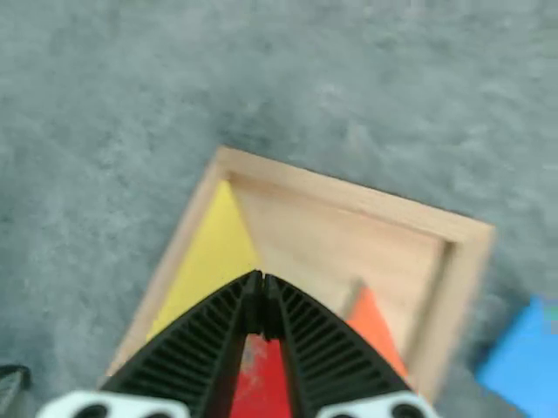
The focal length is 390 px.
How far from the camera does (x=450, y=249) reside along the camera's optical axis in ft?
0.47

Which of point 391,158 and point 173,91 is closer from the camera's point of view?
point 391,158

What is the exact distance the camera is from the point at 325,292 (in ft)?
0.51

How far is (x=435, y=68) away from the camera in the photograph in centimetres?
17.2

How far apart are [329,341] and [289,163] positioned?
0.331ft

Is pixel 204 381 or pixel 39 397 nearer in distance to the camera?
pixel 204 381

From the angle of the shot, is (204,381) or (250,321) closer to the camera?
(204,381)

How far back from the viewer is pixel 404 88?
0.17 metres

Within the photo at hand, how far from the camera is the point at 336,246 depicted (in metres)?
0.16

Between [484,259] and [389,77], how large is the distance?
0.291ft

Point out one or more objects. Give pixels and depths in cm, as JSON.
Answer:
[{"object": "square wooden tray", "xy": [348, 186], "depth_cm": 15.9}]

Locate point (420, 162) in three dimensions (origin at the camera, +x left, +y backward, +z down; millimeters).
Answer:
(-54, -162, -19)

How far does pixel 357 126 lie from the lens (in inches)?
6.89

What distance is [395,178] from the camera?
6.41 inches

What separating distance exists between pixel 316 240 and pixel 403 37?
103mm

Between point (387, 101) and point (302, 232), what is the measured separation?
0.229 ft

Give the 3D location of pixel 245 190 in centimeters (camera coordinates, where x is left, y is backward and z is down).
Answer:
(2.0, -17.9, -0.9)

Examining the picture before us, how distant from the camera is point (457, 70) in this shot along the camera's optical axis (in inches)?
6.66
